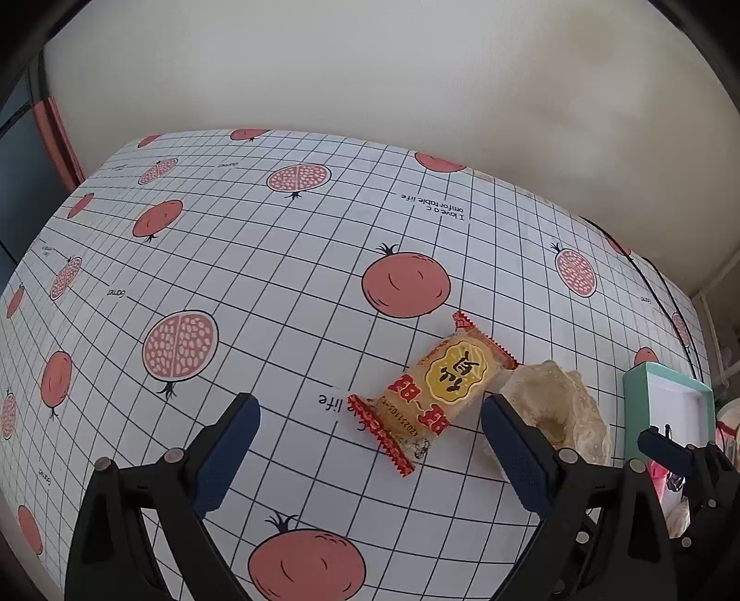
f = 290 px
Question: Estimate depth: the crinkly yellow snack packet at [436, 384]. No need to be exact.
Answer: Approx. 16 centimetres.

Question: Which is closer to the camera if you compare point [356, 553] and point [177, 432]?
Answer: Point [356, 553].

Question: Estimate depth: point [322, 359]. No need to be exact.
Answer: Approx. 19 centimetres.

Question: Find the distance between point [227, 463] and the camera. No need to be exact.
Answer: Approx. 7 centimetres.

